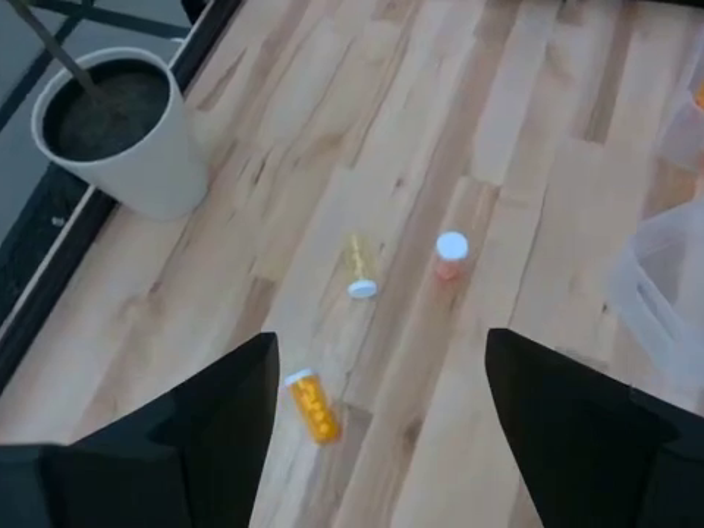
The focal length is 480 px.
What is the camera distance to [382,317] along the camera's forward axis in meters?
0.46

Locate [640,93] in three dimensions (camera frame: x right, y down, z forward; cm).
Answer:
(31.6, -18.8, 53.0)

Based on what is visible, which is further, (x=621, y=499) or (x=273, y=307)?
(x=273, y=307)

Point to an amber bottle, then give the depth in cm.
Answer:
(313, 407), 42.5 cm

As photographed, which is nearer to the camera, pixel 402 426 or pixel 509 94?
pixel 402 426

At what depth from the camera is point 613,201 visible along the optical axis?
48.4 centimetres

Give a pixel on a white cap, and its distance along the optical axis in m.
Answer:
[451,257], 0.415 m

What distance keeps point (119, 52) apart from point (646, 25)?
582 millimetres

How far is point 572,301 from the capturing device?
45.0 centimetres

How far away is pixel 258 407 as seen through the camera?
0.09 metres

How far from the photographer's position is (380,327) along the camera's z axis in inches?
18.07

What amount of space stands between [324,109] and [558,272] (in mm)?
317

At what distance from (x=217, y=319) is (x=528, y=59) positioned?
461 millimetres

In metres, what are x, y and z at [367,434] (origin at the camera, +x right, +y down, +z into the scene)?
(0.013, 0.153, 0.423)

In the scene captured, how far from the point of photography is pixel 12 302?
1.630ft

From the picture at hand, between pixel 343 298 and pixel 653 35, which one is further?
pixel 653 35

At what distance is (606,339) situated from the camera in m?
0.43

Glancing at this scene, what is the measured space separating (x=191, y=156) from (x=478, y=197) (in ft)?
0.98

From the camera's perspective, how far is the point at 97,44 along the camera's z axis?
6.308ft

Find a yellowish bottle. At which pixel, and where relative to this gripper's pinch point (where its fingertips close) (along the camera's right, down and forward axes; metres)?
[361, 270], offset (0.003, -0.014, 0.369)
